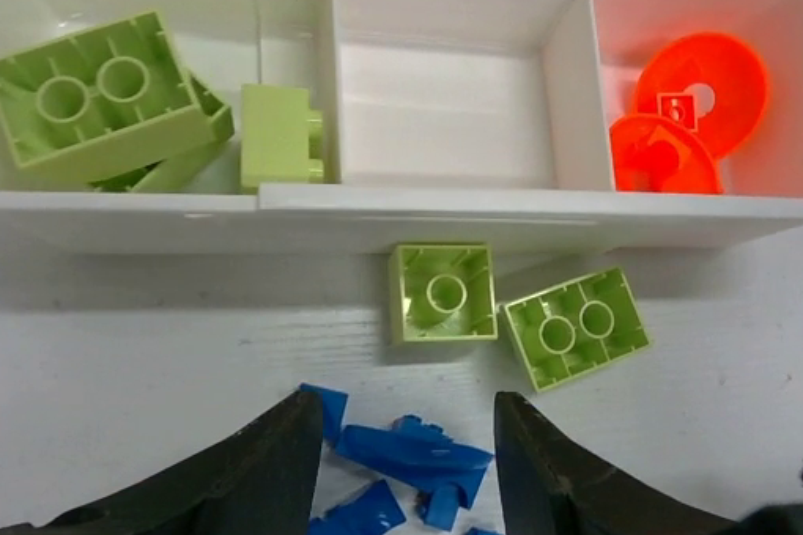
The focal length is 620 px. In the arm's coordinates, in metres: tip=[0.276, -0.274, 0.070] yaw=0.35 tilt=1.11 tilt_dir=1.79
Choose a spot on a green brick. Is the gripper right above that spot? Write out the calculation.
Green brick: at (95, 104)
Going straight down, the gripper lands at: (377, 421)
Offset right in the picture ≈ -0.082 m
Offset up in the picture ≈ 0.078 m
Picture right, in the arm's axes = (cos(yaw), sin(yaw)) = (cos(0.35), sin(0.35)) = (0.939, 0.343)
Picture up, in the arm's axes = (-sin(yaw), cos(yaw)) = (-0.343, 0.939)
Move = offset right × picture right + offset up × picture up = -0.082 × (0.939, 0.343) + 0.078 × (-0.343, 0.939) = (-0.104, 0.045) m
Goal = tip + move = (0.276, -0.274) + (-0.104, 0.045) = (0.172, -0.229) m
Length of the move = √((-0.104)² + 0.045²) = 0.113 m
Lined up (within 0.02 m)? 0.113 ≥ 0.02, so no
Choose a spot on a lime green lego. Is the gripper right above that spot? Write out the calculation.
Lime green lego: at (581, 324)
Going straight down, the gripper lands at: (377, 421)
Offset right in the picture ≈ 0.065 m
Offset up in the picture ≈ 0.032 m
Picture right, in the arm's axes = (cos(yaw), sin(yaw)) = (cos(0.35), sin(0.35)) = (0.939, 0.343)
Picture up, in the arm's axes = (-sin(yaw), cos(yaw)) = (-0.343, 0.939)
Move = offset right × picture right + offset up × picture up = 0.065 × (0.939, 0.343) + 0.032 × (-0.343, 0.939) = (0.050, 0.052) m
Goal = tip + move = (0.276, -0.274) + (0.050, 0.052) = (0.326, -0.222) m
Length of the move = √(0.050² + 0.052²) = 0.072 m
Lined up (within 0.02 m)? 0.072 ≥ 0.02, so no
